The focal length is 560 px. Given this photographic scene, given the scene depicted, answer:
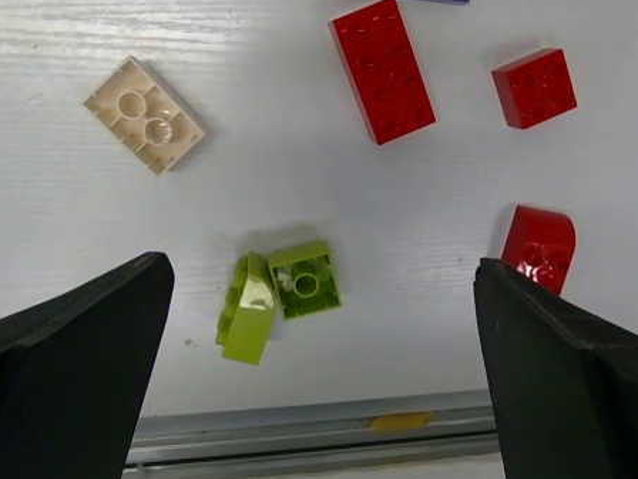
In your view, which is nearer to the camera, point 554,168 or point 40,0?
point 40,0

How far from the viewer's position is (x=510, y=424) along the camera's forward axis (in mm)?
117

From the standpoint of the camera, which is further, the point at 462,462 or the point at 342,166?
the point at 462,462

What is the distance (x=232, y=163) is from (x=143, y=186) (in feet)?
0.151

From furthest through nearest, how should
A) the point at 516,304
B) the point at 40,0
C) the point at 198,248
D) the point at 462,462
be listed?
the point at 462,462 → the point at 198,248 → the point at 40,0 → the point at 516,304

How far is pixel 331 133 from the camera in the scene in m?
0.285

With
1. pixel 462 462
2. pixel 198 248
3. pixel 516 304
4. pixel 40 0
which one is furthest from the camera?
pixel 462 462

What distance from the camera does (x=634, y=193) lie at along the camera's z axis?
1.038 feet

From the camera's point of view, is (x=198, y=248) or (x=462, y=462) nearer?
(x=198, y=248)

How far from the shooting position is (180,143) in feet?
0.851

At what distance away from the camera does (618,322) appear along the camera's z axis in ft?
1.125

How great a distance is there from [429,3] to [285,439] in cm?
25.9

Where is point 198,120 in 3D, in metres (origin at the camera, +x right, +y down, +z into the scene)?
(-0.059, -0.059, 0.275)

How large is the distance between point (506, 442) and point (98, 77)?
0.777ft

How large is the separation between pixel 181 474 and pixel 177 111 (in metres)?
0.213

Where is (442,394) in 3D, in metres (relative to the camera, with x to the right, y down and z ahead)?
(0.075, 0.094, 0.344)

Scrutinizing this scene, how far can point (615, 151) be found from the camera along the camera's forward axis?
0.307 metres

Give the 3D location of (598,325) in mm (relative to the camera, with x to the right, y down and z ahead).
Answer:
(48, 15, 95)

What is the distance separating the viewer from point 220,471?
339mm

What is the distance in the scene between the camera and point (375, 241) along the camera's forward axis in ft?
1.006

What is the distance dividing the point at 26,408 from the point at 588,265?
317mm

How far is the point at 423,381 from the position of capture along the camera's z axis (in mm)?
339

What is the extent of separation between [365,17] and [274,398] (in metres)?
0.214
